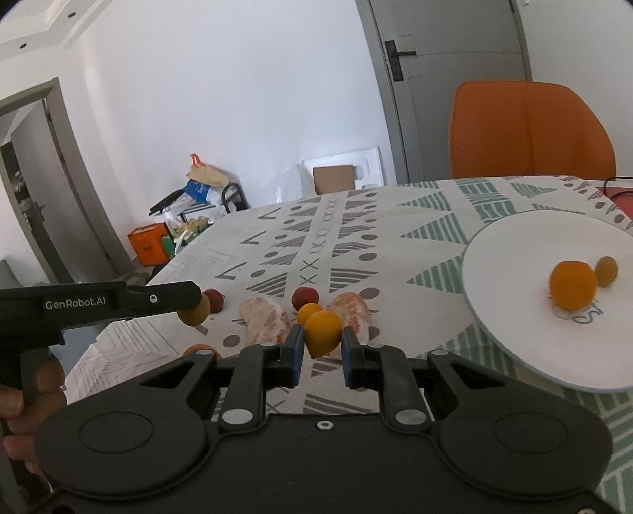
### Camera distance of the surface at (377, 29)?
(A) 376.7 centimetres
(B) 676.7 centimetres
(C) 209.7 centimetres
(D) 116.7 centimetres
(D) 116.7 centimetres

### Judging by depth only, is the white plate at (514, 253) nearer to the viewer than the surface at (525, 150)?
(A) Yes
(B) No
(A) Yes

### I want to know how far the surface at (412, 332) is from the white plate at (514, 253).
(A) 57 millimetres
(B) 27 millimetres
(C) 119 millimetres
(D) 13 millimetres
(C) 119 millimetres

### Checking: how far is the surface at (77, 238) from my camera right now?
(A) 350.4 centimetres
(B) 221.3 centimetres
(B) 221.3 centimetres

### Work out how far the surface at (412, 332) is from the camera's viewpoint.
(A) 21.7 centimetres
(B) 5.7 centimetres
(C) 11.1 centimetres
(A) 21.7 centimetres

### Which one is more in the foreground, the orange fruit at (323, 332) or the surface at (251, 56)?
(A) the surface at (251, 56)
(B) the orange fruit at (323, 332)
(B) the orange fruit at (323, 332)

